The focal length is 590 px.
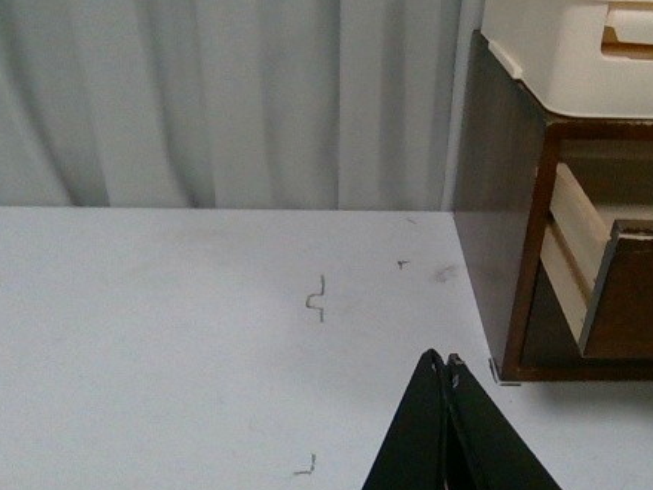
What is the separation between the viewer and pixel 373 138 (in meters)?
0.645

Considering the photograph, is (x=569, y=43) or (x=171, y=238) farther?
(x=171, y=238)

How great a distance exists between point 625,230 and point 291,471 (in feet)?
0.855

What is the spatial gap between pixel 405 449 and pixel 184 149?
638mm

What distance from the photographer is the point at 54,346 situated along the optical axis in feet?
1.691

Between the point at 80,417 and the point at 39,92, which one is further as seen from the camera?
the point at 39,92

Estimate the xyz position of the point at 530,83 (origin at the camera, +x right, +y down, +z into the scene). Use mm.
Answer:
(138, -109, 388)

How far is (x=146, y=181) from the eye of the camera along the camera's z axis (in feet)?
2.253

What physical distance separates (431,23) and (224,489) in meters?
0.455

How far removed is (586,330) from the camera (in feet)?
0.983

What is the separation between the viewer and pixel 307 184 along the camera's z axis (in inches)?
27.10

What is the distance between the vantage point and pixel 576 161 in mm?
423

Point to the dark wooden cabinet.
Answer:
(494,210)

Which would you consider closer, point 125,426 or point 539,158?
point 539,158

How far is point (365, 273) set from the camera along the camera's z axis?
0.595m

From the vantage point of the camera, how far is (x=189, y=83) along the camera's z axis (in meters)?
0.632

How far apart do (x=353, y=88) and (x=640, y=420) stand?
0.404m

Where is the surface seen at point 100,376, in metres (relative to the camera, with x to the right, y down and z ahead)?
(-0.177, 0.103, 0.482)
